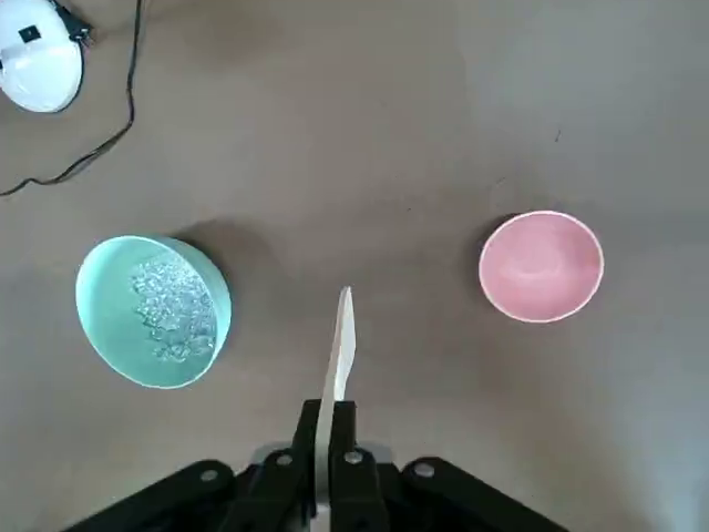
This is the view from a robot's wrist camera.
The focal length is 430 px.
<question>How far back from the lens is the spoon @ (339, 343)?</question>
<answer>19.9 centimetres</answer>
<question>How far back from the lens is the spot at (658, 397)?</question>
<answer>50.6 centimetres</answer>
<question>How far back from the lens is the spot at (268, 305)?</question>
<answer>58.7 centimetres</answer>
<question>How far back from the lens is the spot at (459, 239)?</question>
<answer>50.4 centimetres</answer>
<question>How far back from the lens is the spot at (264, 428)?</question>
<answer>65.0 centimetres</answer>
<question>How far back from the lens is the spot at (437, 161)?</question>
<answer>48.4 centimetres</answer>
